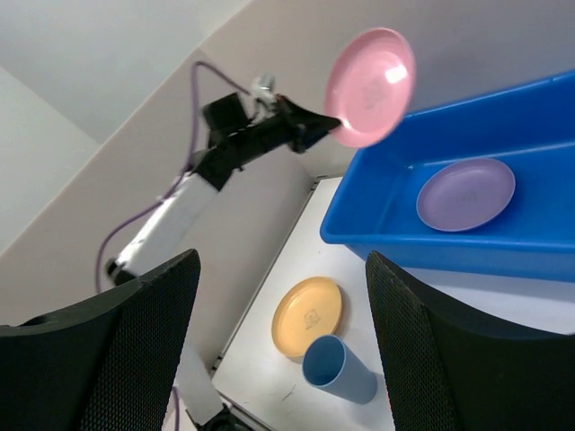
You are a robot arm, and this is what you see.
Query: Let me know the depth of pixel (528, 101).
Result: Roughly 26.1 in.
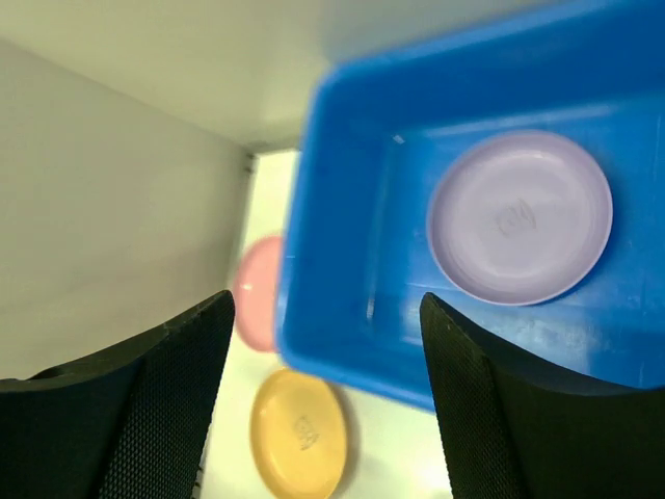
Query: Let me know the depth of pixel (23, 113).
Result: Roughly 22.6 in.
